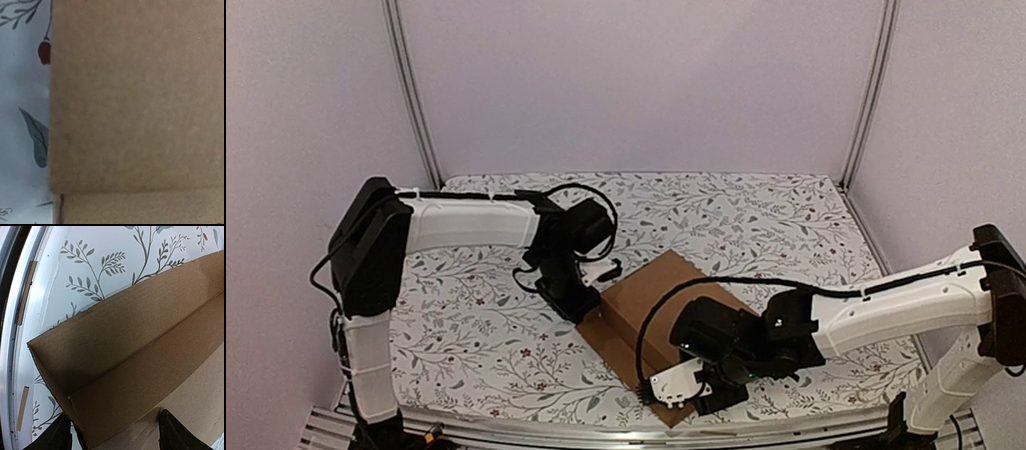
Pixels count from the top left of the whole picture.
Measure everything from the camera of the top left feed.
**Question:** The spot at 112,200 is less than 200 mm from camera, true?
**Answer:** yes

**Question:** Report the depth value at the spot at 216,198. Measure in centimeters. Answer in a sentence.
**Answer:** Measured from the camera, the spot at 216,198 is 12.3 cm away.

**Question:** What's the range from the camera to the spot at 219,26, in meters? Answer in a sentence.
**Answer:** The camera sees the spot at 219,26 at a depth of 0.081 m.

